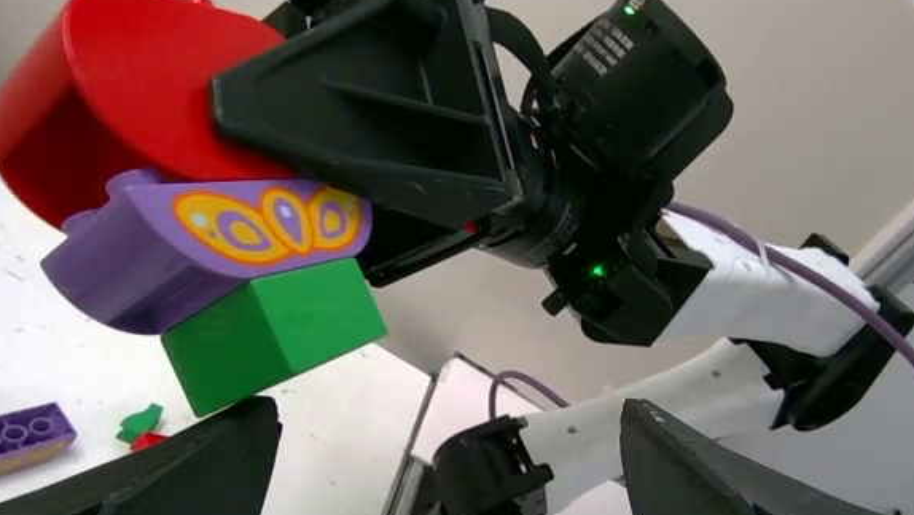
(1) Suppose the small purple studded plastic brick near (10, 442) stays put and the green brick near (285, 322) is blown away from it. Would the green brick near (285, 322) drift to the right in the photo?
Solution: yes
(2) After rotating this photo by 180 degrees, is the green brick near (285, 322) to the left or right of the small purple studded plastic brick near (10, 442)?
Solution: left
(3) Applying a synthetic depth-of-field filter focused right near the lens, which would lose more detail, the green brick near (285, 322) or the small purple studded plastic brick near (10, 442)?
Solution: the small purple studded plastic brick
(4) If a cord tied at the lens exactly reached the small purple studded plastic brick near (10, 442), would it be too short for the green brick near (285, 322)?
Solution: no
